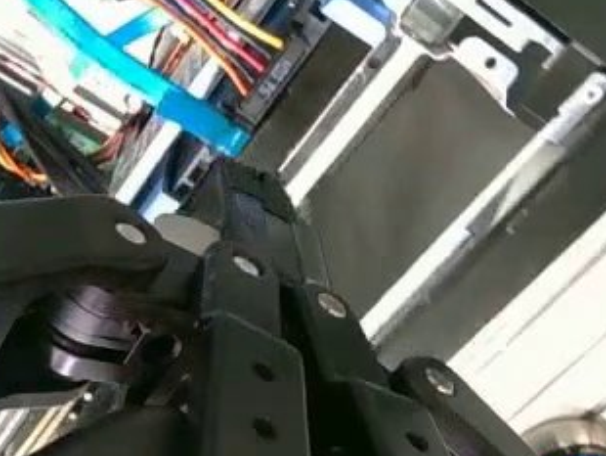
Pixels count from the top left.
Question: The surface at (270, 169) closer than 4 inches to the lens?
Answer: No.

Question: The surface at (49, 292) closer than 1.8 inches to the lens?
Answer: No.

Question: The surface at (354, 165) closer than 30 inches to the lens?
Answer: Yes.

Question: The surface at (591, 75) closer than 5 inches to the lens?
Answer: No.

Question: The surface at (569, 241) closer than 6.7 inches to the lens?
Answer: No.

